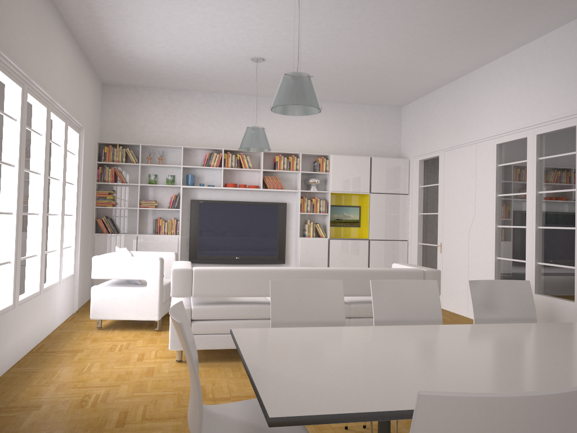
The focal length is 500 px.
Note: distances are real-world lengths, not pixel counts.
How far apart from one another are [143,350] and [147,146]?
4252 mm

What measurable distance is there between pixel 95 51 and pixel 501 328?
6.08 meters

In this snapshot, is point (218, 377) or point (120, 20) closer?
point (218, 377)

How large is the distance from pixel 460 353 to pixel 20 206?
3.78 metres

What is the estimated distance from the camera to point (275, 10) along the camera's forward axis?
5.24m

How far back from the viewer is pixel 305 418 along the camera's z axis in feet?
4.85

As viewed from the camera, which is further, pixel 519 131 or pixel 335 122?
pixel 335 122

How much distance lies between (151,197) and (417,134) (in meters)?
4.71

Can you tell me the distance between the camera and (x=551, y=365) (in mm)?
2096

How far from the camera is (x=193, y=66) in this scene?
7.27 metres

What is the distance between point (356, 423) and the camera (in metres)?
3.24

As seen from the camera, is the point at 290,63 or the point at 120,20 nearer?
the point at 120,20

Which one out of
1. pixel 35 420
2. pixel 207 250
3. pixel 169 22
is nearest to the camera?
pixel 35 420

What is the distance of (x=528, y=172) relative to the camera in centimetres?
591

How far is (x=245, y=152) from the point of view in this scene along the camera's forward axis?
28.6 ft

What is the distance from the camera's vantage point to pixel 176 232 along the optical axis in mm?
8236

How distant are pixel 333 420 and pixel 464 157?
6.42m

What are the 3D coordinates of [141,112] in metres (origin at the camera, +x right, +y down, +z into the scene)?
(-2.49, -1.59, 8.47)

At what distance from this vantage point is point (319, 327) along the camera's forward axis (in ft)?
8.89

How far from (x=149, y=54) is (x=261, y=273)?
151 inches

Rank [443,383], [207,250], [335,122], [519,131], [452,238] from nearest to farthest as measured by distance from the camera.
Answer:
[443,383] → [519,131] → [452,238] → [207,250] → [335,122]

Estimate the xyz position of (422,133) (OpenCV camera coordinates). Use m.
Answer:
(2.30, -1.24, 8.60)

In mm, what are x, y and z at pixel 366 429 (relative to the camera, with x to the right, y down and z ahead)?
(491, 1405, 3145)
